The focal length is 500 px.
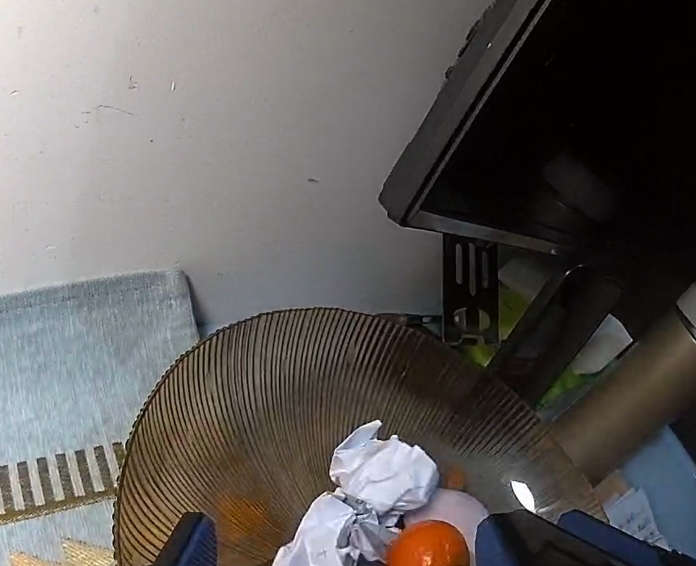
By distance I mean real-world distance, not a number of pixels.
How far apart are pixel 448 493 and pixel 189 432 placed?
0.495 feet

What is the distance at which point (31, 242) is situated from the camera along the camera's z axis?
21.3 cm

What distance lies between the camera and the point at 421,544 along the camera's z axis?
183 mm

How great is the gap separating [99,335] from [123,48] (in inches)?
6.10

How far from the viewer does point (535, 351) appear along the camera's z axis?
0.31 meters

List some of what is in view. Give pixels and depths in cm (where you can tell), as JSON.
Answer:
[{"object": "bronze flask", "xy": [647, 379], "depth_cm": 32.8}, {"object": "ribbed brown glass plate", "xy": [267, 379]}, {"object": "dark monitor", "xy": [630, 56], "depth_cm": 16.4}]

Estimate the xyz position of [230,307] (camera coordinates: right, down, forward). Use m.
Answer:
(-0.078, 0.015, 0.326)

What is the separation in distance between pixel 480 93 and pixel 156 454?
175 millimetres

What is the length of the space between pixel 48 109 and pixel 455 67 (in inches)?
6.50

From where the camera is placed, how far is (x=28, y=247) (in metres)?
0.21

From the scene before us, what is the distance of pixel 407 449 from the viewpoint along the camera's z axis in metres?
0.23

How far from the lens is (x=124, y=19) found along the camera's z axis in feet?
0.57

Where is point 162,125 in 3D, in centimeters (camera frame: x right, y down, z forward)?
(-8.6, -7.8, 21.8)

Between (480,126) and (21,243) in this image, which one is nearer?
(480,126)

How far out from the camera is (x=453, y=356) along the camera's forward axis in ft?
1.00

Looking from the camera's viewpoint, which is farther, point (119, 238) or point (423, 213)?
point (119, 238)

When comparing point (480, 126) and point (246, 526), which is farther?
point (246, 526)

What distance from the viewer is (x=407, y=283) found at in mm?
416
